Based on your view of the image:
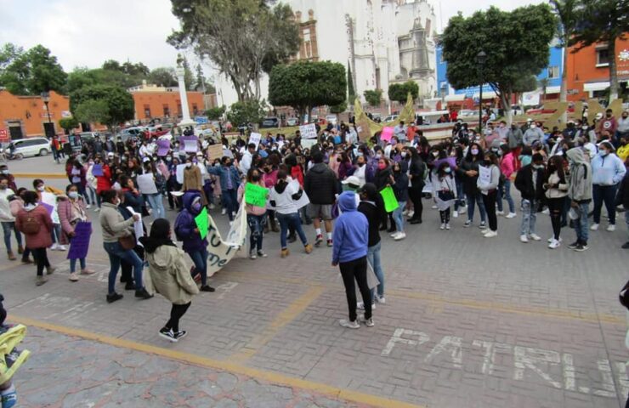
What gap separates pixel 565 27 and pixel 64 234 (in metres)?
30.4

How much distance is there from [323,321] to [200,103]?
74.5m

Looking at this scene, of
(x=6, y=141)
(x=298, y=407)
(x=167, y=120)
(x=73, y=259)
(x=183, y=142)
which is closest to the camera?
(x=298, y=407)

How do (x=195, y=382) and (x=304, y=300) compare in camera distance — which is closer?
(x=195, y=382)

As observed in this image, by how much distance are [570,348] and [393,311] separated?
2.07m

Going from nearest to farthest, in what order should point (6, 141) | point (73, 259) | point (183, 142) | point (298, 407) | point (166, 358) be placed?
point (298, 407), point (166, 358), point (73, 259), point (183, 142), point (6, 141)

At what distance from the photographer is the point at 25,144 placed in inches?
1452

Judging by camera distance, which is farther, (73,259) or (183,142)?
(183,142)

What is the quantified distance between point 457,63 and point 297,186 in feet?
65.2

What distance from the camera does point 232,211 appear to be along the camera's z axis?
38.9 feet

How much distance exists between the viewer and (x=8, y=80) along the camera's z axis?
188 ft

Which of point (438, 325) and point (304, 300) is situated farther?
point (304, 300)

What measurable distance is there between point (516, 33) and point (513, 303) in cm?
2092

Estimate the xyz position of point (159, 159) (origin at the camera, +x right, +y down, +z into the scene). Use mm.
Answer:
(-4807, -1383, 14031)

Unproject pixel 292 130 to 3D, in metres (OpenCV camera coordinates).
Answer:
(-1.60, -5.42, 33.38)

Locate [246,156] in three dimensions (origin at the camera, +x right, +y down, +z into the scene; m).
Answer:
(-1.86, -1.30, 12.47)

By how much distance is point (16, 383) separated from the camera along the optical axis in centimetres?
502

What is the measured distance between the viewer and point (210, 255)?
760 centimetres

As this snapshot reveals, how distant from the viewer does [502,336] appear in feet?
17.2

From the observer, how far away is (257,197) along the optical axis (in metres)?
8.38

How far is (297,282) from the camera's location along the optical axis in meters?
7.28

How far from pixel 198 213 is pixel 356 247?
103 inches

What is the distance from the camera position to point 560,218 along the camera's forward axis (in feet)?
26.5
